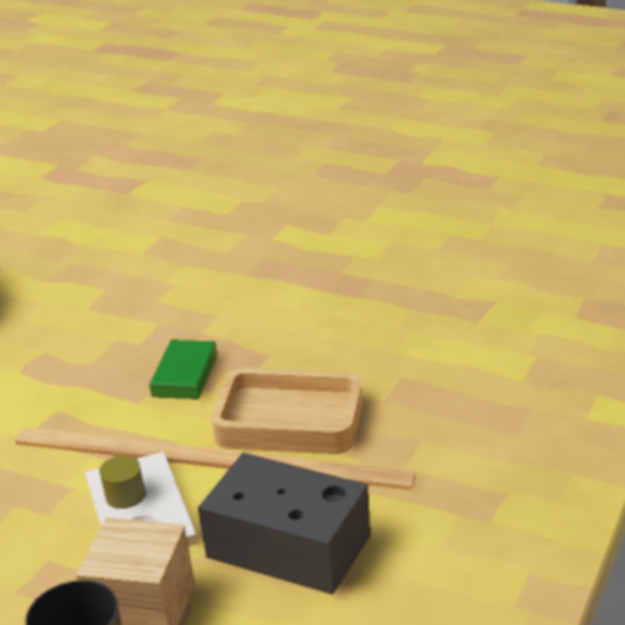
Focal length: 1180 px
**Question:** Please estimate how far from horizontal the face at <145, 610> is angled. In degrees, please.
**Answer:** Around 90 degrees

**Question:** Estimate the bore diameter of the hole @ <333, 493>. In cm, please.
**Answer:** Around 1.4 cm

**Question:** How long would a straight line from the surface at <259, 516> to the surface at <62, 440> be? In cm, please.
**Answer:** Around 18.6 cm

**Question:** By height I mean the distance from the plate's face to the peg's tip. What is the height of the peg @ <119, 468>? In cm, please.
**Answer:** Around 2.1 cm

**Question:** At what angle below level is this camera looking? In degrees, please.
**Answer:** Around 32 degrees

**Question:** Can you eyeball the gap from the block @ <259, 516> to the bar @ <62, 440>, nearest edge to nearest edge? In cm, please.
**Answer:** Around 2.7 cm

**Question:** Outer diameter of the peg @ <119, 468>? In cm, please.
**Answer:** Around 2.4 cm

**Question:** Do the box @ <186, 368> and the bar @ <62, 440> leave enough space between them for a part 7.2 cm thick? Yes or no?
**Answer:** No

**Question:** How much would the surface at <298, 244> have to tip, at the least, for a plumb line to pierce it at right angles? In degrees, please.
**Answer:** Around 0 degrees

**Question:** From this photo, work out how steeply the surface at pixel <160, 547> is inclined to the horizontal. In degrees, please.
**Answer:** Around 0 degrees

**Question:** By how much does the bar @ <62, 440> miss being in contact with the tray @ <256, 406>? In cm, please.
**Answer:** Around 0.6 cm

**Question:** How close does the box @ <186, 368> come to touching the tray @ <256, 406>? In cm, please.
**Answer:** Around 2.0 cm

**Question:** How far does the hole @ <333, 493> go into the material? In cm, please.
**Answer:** Around 0.7 cm

